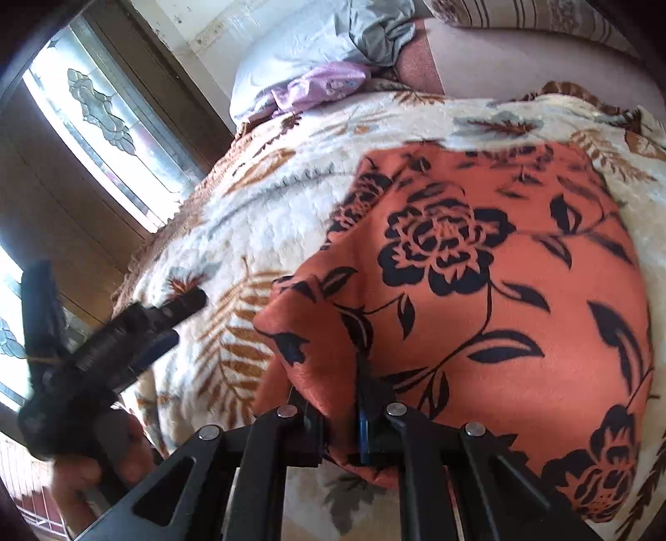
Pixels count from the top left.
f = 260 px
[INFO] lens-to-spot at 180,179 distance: 83.6 centimeters
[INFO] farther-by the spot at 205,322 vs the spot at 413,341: 13.5 centimeters
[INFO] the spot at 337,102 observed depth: 44.8 centimeters
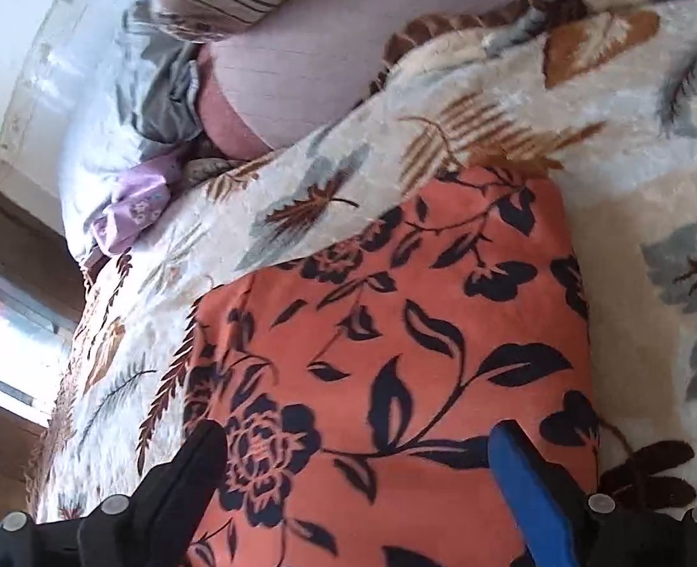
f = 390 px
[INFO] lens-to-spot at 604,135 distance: 20.7 centimeters
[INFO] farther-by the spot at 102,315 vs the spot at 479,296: 51.1 centimeters
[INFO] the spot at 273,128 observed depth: 52.1 centimeters
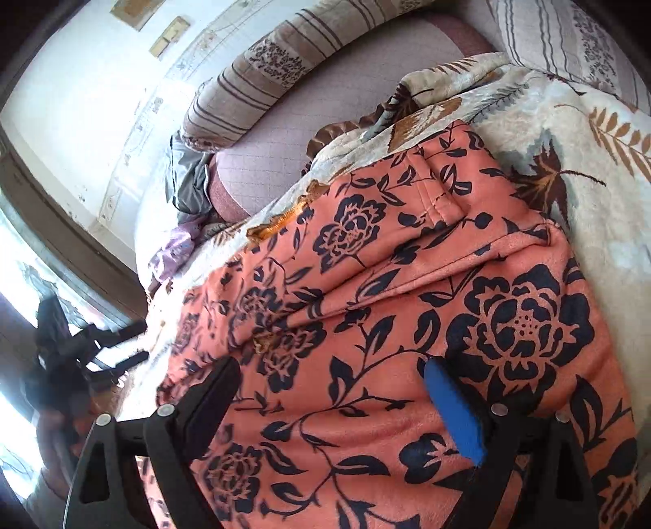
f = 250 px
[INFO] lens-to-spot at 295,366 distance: 17.2 centimeters
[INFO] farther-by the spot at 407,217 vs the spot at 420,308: 3.5 centimeters
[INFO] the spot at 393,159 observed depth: 22.1 centimeters
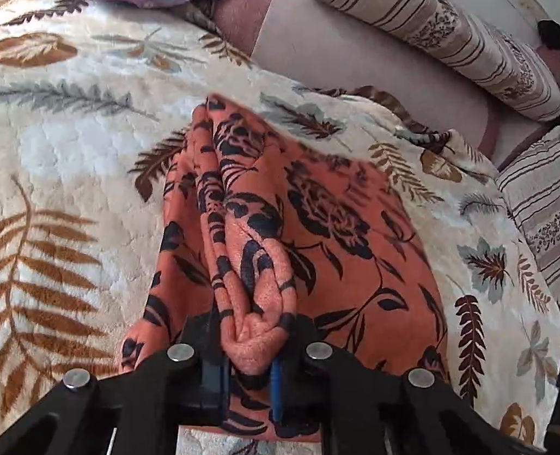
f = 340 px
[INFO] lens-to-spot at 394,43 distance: 60.7 centimeters
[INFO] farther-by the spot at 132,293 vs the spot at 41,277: 3.4 centimeters
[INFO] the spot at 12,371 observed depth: 12.5 centimeters
